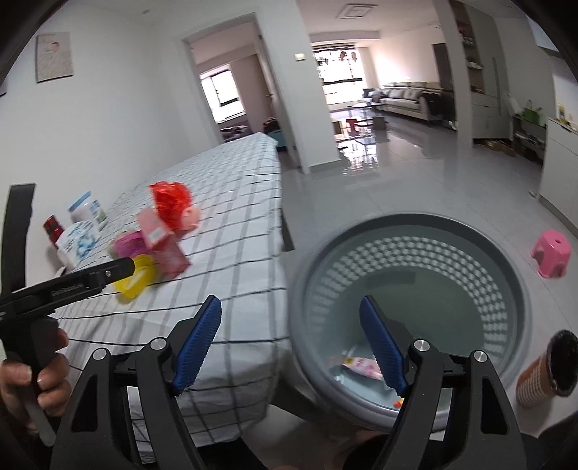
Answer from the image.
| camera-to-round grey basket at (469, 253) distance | 22.1 centimeters. |
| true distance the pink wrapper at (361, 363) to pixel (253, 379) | 22.3 centimeters. |
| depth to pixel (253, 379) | 16.1 centimeters. |
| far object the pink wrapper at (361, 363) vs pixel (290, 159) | Pixel (290, 159). |
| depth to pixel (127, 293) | 23.2 centimeters. |
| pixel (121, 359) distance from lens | 6.0 centimeters. |
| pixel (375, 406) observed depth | 11.2 centimeters. |
